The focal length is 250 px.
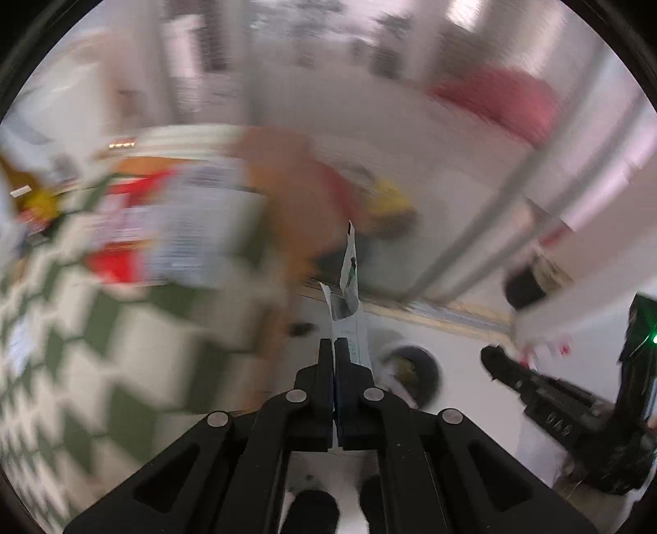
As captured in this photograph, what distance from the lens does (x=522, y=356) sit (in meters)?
0.92

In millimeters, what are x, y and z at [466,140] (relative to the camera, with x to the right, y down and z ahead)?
(252, -255, 362)

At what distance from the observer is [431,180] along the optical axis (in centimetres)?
47.6

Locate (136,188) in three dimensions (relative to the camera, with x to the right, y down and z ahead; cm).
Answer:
(-28.4, -13.2, 27.0)

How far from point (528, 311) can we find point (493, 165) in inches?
38.91

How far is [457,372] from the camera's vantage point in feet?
3.21

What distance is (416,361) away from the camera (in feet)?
2.66

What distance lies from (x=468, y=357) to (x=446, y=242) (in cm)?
68.4

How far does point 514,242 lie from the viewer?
582mm

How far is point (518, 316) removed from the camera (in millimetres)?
1050

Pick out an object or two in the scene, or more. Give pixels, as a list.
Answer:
- paper wrapper (349, 288)

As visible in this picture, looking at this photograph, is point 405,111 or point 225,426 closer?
point 225,426

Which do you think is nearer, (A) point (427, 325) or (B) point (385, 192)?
(B) point (385, 192)

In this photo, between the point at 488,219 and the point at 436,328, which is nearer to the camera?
the point at 488,219

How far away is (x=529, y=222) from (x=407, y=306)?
25.80 inches

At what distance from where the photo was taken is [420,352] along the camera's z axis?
78.3 cm

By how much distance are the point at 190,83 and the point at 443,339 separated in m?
1.27

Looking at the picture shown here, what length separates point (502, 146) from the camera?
338 mm
